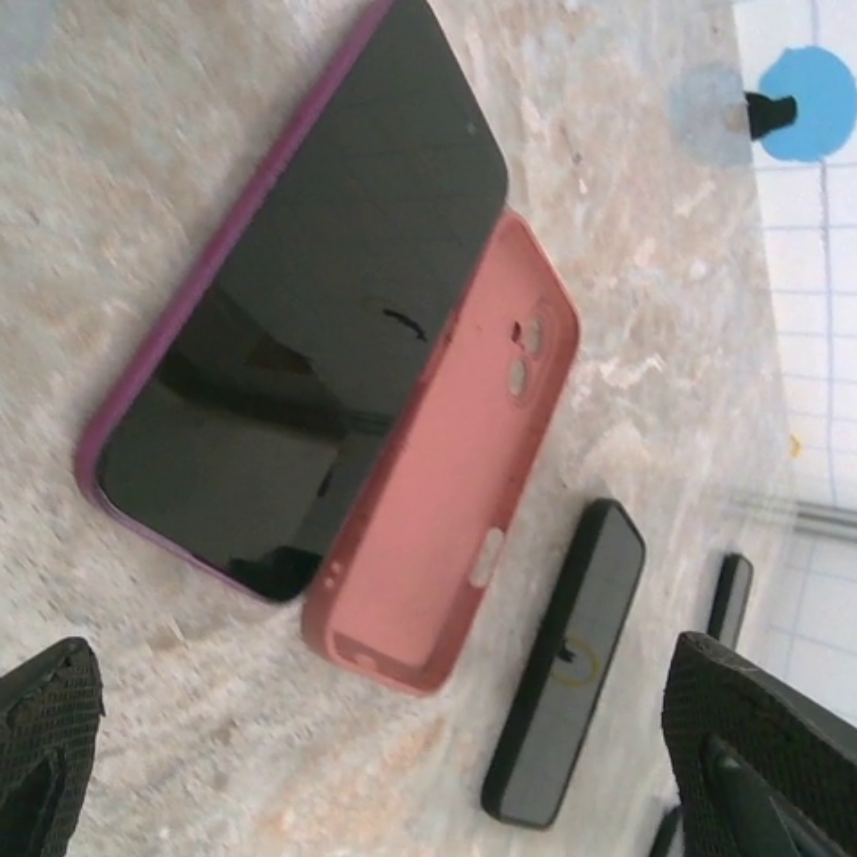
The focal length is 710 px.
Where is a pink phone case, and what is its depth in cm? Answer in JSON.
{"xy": [397, 592], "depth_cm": 21.5}
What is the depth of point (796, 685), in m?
0.847
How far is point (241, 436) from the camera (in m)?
0.152
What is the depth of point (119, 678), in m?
0.147
